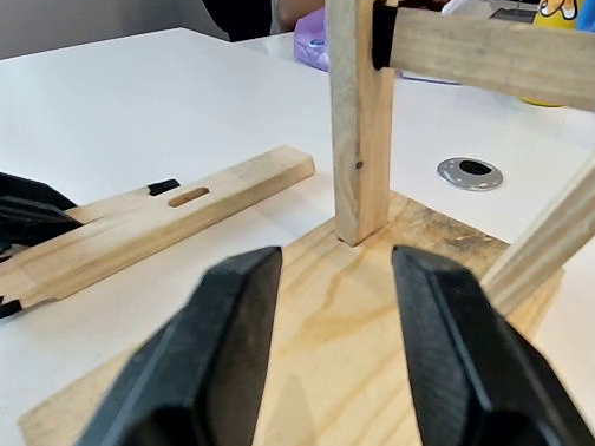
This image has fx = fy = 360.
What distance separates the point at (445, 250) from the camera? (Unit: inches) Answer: 8 in
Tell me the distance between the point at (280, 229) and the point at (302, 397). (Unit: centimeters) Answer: 14 cm
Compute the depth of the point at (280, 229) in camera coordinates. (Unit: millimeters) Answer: 268 mm
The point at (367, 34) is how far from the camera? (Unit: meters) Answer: 0.17 m
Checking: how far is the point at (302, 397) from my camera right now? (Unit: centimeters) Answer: 14 cm
